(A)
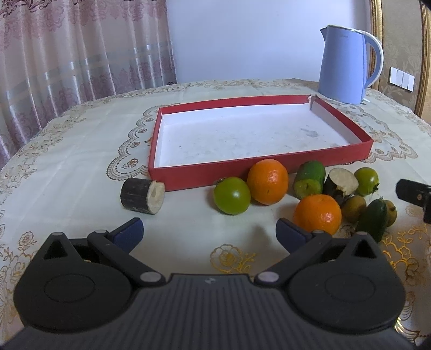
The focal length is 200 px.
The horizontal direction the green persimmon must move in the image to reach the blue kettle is right.
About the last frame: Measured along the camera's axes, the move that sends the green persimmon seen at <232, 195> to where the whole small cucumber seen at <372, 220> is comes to 12 cm right, 2 cm down and 5 cm back.
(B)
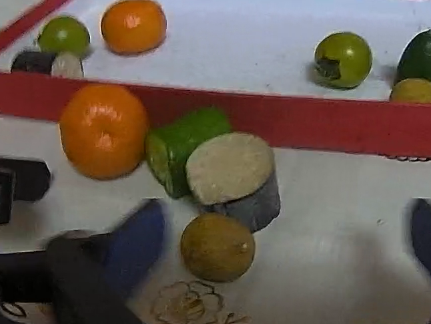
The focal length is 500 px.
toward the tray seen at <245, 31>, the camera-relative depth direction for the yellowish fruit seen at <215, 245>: farther
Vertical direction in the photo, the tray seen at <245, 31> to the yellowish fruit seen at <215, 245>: down.
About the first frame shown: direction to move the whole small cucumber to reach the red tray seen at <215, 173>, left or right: left
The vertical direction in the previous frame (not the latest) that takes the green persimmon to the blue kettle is up.
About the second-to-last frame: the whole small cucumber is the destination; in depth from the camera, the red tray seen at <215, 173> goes closer
